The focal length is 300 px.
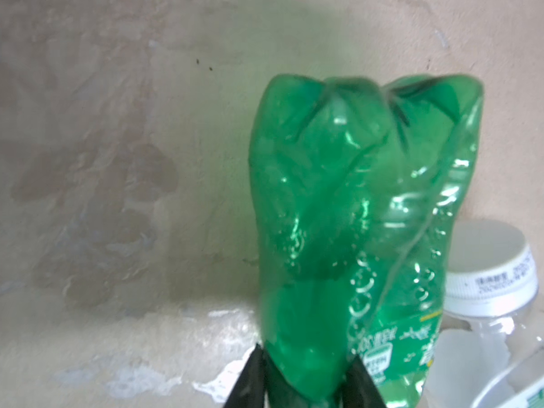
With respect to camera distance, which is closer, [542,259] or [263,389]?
[263,389]

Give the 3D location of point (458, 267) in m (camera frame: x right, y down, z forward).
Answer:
(0.068, 0.022, 0.105)

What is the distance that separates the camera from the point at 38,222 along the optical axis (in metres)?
0.107

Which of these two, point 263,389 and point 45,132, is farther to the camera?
point 45,132

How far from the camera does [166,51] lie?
0.104 m

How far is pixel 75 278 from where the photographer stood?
113 mm

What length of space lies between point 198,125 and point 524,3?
0.155 meters

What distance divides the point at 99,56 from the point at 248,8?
0.051 metres

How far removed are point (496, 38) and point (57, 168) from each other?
18.2 centimetres

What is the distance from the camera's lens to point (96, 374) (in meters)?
0.120

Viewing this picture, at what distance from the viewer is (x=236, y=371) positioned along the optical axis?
0.130m

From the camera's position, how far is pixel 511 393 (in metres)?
0.105

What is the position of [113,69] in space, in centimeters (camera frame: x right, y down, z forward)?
(-5.1, -4.1, 10.3)

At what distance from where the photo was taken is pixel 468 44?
0.123 m

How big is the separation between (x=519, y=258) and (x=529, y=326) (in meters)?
0.028

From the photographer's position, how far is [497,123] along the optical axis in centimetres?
13.2
